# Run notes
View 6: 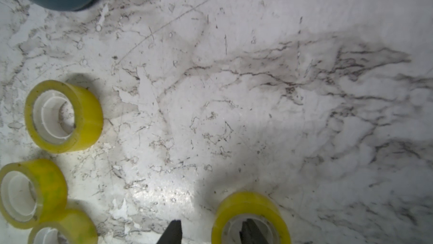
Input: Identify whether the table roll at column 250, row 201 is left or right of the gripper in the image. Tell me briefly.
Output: From what I can see, right.
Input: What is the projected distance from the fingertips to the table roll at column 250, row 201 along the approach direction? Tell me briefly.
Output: Close to 0.007 meters.
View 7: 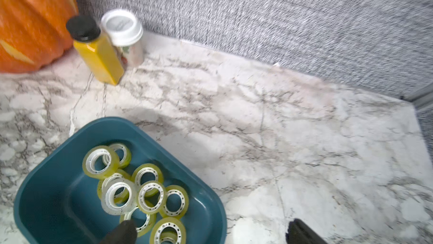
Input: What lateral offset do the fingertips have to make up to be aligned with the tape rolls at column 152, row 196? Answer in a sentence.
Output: That's 0.102 meters left.
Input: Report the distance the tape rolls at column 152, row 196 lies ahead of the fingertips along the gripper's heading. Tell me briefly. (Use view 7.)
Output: Approx. 0.138 meters.
